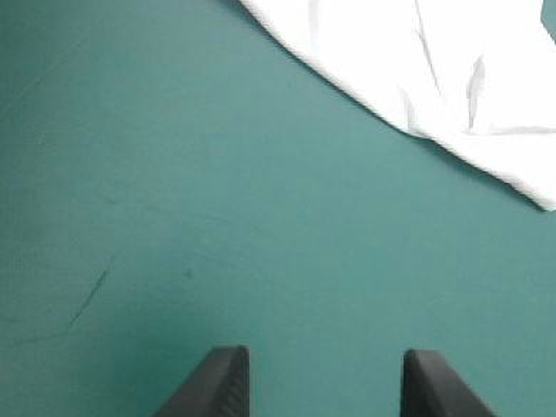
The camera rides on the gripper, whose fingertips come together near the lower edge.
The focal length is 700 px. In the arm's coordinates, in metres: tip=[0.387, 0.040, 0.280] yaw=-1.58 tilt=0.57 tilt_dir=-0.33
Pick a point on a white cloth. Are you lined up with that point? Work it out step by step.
White cloth: pixel (409, 3)
Going straight down, the gripper lands at: (228, 362)
Error right in the image: about 0.080 m
Error up in the image: about 0.176 m
Image right, in the arm's axes = (cos(yaw), sin(yaw)) = (cos(-1.58), sin(-1.58)) = (-0.009, -1.000)
Image up, in the arm's axes = (-sin(yaw), cos(yaw)) = (1.000, -0.009)
Move = error right * image right + error up * image up = 0.080 * (-0.009, -1.000) + 0.176 * (1.000, -0.009) = (0.175, -0.082) m
Target = tip + move = (0.387, 0.040) + (0.175, -0.082) = (0.562, -0.042) m
Length of the move = sqrt(0.175^2 + (-0.082)^2) = 0.193 m
Lined up (within 0.02 m)? 0.193 >= 0.02, so no
